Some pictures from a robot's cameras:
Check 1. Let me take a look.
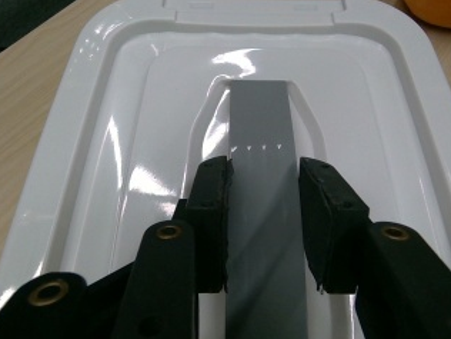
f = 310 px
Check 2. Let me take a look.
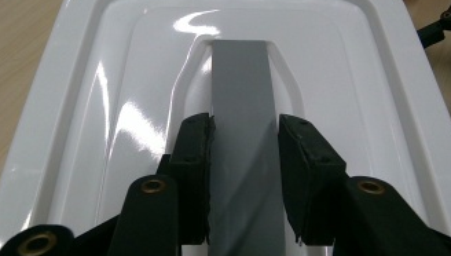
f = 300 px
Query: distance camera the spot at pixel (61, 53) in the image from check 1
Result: around 32.6 centimeters
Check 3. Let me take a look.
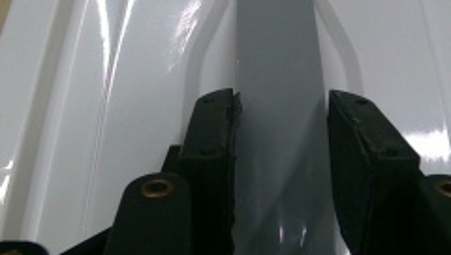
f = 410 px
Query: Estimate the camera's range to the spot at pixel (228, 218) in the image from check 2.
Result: around 9.1 centimeters
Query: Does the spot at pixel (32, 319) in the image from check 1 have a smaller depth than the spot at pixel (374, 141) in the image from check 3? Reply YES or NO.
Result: YES
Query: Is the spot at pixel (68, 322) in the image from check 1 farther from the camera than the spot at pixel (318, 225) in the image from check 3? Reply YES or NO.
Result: NO
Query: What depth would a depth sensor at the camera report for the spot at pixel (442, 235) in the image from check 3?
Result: around 6.0 centimeters
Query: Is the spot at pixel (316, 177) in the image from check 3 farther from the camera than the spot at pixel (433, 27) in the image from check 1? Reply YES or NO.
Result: NO
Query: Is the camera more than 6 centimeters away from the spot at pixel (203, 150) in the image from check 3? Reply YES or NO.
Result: YES
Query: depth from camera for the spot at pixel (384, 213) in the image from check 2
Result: around 6.2 centimeters
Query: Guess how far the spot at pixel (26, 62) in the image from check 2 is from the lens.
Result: around 28.5 centimeters
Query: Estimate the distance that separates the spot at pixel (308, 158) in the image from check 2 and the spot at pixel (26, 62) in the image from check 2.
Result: around 30.7 centimeters
